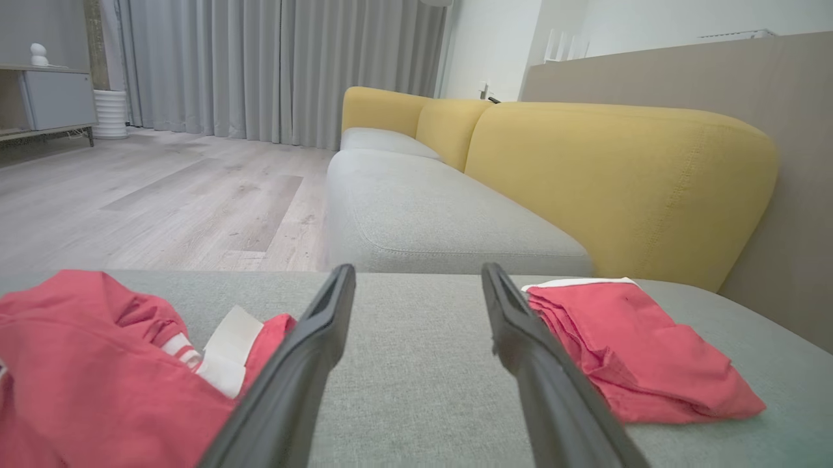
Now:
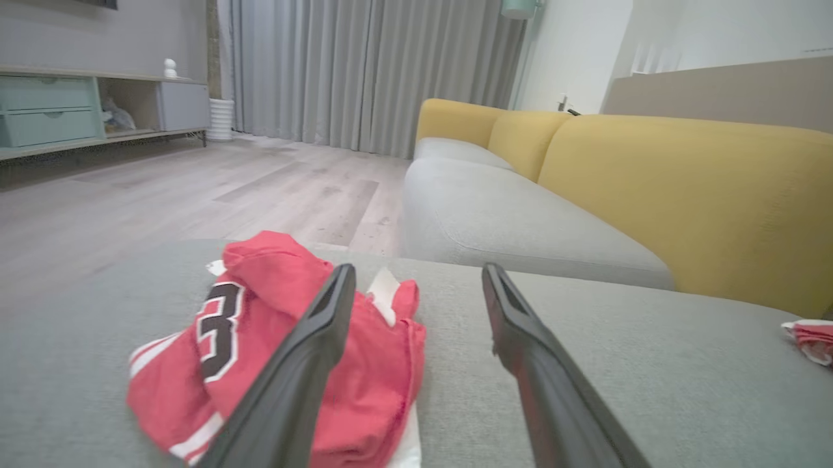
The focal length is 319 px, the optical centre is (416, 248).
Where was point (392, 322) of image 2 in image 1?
[234, 390]
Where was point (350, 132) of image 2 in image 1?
[269, 123]
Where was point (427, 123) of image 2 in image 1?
[351, 113]
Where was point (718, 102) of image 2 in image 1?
[622, 88]
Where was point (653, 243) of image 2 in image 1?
[571, 227]
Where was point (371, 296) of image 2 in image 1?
[198, 361]
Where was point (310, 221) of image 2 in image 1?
[221, 225]
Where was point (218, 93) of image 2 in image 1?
[106, 83]
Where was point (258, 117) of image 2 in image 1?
[158, 109]
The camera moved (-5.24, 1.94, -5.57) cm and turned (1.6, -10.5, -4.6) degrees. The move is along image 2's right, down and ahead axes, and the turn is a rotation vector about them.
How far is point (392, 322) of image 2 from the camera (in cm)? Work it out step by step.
Same point in image 1: (234, 390)
Lens distortion: small
With the camera's turn undone = (234, 390) rotated by (-1.6, 10.5, 4.6) degrees = (293, 377)
Disparity in x = 293 - 392 = -99 px
Pixels from centre = 293 - 416 = -123 px
Depth = (focal length × move right - pixels from centre × move ahead) / disparity = (319 × (-5.24) - (-123) × (-5.57)) / (-99) = (-1671.56 - 685.11) / (-99) = -2356.67 / (-99) = 23.8 cm
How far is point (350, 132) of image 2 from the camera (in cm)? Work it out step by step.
Same point in image 1: (269, 123)
Lens distortion: small
With the camera's turn undone = (269, 123) rotated by (-1.6, 10.5, 4.6) degrees = (345, 132)
Disparity in x = 345 - 350 = -5 px, too small to triangulate
Depth ≈ 346.8 cm
